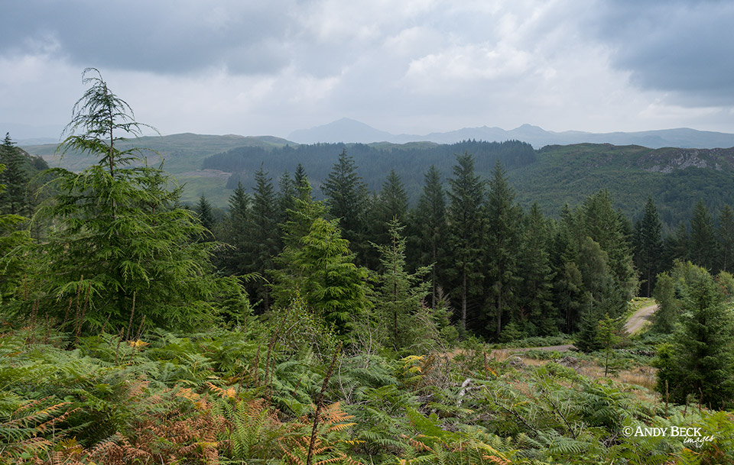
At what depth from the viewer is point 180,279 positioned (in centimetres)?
716

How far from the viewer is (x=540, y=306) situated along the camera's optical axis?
3434 centimetres

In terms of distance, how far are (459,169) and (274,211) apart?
60.3 feet

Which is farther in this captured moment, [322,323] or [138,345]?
[322,323]

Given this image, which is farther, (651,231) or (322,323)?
(651,231)

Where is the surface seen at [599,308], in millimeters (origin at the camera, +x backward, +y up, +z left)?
(-30891, -6598, -20091)

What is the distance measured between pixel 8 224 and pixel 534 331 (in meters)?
34.7

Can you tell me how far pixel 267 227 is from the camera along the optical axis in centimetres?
3322

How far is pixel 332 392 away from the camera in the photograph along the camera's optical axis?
4.34 metres

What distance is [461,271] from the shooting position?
32.7 meters

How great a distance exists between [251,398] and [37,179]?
565 cm

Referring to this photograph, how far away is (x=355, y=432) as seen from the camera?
130 inches

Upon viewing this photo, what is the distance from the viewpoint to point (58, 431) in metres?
2.53

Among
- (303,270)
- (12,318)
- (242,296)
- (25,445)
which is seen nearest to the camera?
(25,445)

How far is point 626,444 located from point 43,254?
9271mm

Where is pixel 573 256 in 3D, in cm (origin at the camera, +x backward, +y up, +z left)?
(-3625, -240, -2094)

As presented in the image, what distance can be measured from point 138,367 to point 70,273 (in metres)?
4.32

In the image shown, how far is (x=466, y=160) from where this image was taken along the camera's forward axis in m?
34.7

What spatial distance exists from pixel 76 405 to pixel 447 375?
415 centimetres

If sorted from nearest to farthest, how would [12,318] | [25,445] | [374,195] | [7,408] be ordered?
[25,445] → [7,408] → [12,318] → [374,195]

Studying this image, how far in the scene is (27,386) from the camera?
109 inches

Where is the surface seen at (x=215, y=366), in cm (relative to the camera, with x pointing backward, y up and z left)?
(-478, -180, 202)

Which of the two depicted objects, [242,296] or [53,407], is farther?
[242,296]
